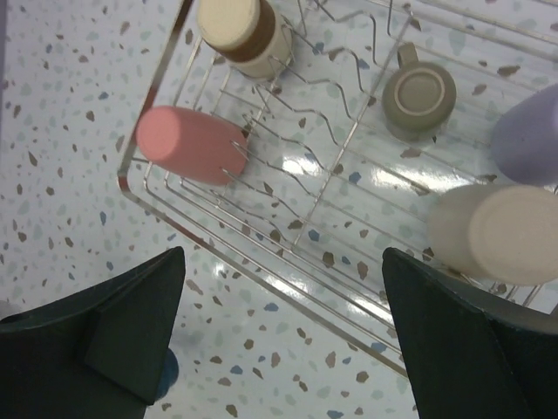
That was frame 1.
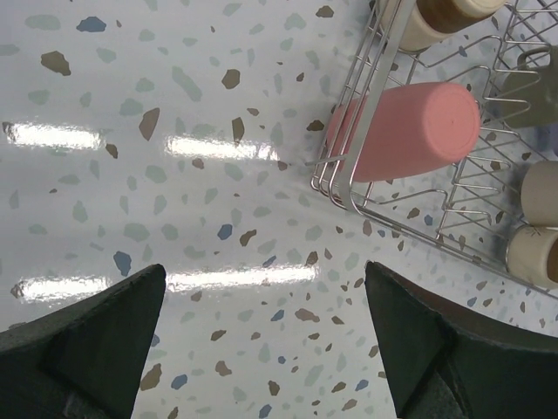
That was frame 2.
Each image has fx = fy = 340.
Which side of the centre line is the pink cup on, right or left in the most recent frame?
Right.
